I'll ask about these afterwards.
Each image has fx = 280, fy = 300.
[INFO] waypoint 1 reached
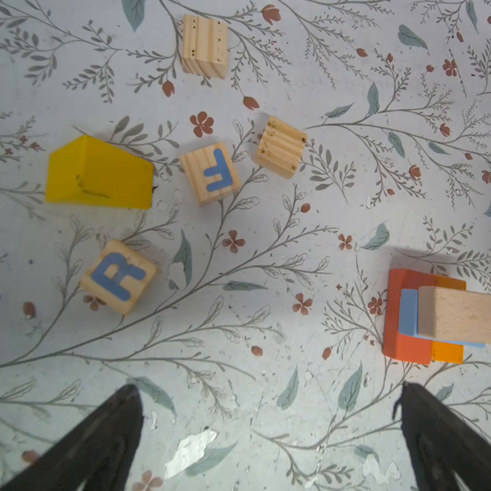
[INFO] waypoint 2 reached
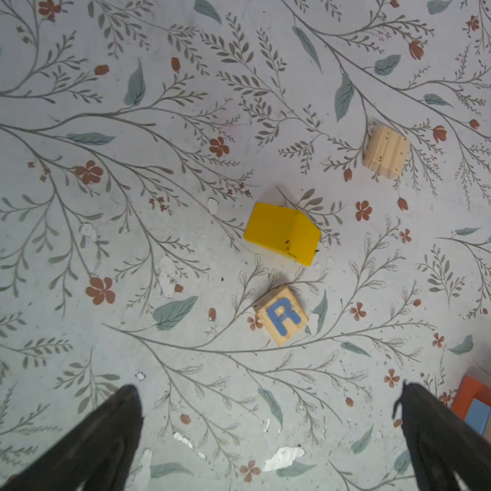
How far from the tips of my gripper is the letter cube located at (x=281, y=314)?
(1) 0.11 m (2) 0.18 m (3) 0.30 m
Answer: (1) 0.11 m
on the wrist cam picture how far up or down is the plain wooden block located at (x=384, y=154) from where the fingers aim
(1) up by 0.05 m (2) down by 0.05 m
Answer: (1) up by 0.05 m
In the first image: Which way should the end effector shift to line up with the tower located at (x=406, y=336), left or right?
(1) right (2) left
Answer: (1) right
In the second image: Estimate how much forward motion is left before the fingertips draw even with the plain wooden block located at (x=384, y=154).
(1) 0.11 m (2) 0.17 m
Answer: (2) 0.17 m
